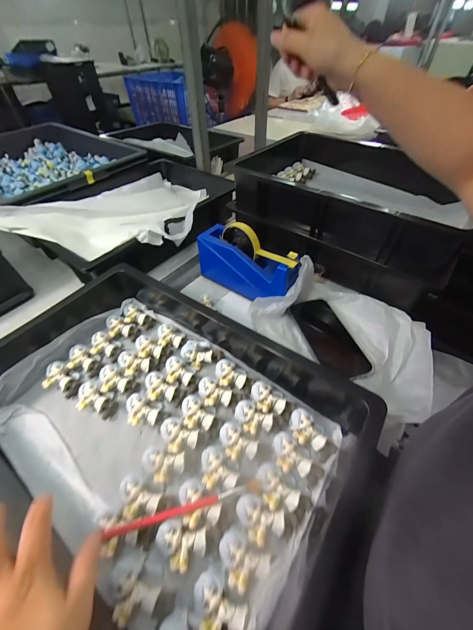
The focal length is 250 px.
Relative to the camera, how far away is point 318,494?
0.897 ft

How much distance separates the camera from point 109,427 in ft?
1.127

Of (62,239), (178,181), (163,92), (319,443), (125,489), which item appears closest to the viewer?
(125,489)

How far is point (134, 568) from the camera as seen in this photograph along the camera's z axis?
0.775 feet

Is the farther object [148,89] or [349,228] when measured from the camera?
[148,89]

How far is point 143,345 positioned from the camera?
40.2 cm

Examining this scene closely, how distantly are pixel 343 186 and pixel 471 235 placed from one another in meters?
0.362

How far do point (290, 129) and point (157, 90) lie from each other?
1.038m

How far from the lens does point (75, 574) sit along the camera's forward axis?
18.0cm

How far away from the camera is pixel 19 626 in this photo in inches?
5.79

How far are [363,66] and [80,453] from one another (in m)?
0.575

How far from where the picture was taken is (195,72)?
21.26 inches

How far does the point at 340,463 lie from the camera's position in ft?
0.962

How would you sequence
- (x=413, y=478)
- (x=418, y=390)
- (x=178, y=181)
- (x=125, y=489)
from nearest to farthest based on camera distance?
(x=413, y=478) → (x=125, y=489) → (x=418, y=390) → (x=178, y=181)

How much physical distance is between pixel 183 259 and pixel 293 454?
1.456 ft

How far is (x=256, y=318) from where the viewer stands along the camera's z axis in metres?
0.412

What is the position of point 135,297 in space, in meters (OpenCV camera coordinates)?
(-0.189, -0.032, 0.472)

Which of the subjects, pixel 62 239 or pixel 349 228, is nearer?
pixel 349 228

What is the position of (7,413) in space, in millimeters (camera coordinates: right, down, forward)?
(-314, 136, 347)

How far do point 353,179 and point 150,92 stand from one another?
198.8 cm

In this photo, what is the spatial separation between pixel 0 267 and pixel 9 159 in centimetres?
63.4

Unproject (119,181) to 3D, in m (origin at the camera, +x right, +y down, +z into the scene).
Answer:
(-0.322, -0.368, 0.696)

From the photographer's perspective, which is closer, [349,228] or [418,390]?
[418,390]
